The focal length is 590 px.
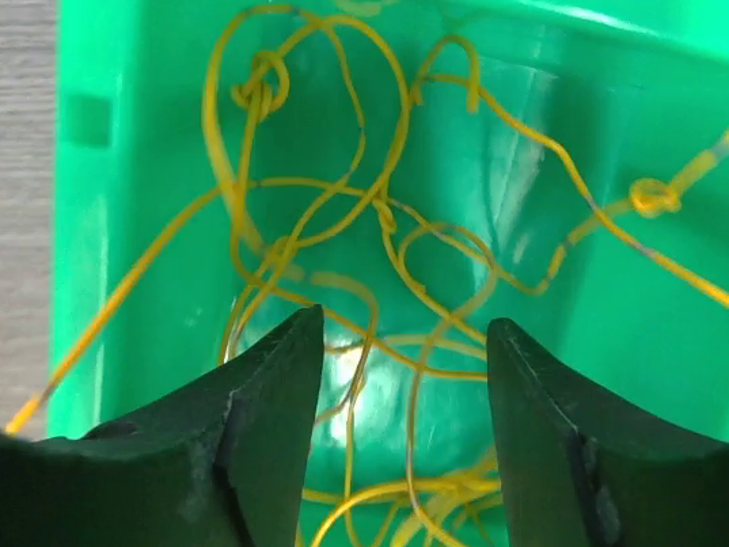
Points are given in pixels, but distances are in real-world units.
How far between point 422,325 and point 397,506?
6.1 cm

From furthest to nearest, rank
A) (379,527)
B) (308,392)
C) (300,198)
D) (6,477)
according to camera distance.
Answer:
(379,527) → (300,198) → (308,392) → (6,477)

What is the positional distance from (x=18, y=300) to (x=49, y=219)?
2.6 centimetres

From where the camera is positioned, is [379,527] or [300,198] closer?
[300,198]

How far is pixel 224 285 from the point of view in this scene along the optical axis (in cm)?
16.8

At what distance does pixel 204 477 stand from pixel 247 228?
0.336ft

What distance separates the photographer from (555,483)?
76mm

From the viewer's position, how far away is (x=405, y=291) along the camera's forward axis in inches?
6.61

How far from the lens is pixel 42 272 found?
0.560ft

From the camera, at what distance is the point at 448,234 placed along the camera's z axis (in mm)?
163

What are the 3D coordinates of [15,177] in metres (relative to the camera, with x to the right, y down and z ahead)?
(-0.092, -0.026, 0.163)

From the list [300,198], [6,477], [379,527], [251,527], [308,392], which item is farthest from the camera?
[379,527]

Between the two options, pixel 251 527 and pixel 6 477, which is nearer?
pixel 6 477

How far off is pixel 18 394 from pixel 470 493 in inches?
5.48

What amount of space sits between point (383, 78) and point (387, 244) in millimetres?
45

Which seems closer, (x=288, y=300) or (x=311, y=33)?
(x=311, y=33)

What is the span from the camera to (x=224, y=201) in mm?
161

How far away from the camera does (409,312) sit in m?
0.170

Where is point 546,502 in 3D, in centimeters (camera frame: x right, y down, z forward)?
(2.6, 3.2, 8.1)

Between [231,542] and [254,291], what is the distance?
0.316 feet

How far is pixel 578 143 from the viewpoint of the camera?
0.504 ft

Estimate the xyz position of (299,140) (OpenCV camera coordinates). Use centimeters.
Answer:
(-1.7, -3.5, 15.6)

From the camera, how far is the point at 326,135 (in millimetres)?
155
